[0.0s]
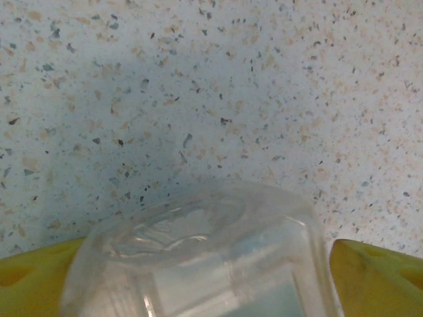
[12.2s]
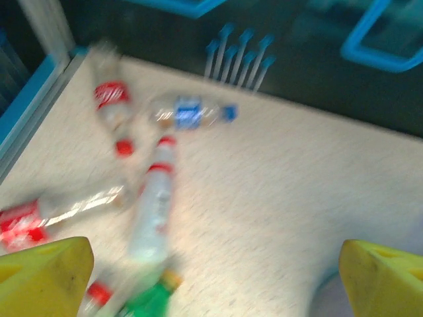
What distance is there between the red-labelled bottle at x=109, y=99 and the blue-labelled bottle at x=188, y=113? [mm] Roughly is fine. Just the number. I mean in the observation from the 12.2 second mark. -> 136
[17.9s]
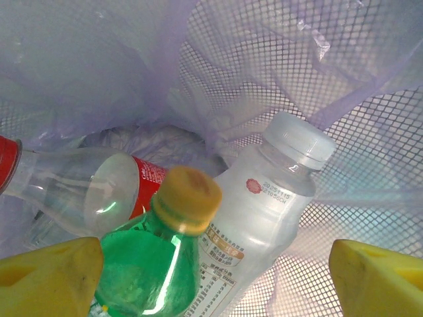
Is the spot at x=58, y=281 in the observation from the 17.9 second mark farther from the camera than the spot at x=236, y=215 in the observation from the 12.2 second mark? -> no
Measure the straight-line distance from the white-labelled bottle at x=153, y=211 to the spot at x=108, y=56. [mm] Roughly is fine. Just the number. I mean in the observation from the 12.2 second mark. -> 327
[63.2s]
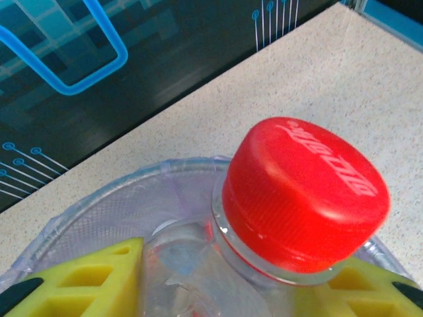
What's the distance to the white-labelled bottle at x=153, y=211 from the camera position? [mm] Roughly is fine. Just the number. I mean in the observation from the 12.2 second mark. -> 358
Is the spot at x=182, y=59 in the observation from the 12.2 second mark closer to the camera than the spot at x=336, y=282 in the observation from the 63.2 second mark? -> no
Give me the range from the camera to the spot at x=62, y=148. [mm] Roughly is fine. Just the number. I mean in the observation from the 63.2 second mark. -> 501
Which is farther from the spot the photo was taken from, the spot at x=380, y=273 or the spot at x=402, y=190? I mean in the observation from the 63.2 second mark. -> spot at x=402, y=190
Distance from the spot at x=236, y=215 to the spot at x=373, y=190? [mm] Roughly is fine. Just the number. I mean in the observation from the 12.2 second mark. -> 281
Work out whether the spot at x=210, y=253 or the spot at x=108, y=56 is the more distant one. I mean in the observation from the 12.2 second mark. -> spot at x=108, y=56
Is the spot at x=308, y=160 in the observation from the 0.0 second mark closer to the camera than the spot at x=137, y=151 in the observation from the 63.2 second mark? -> yes
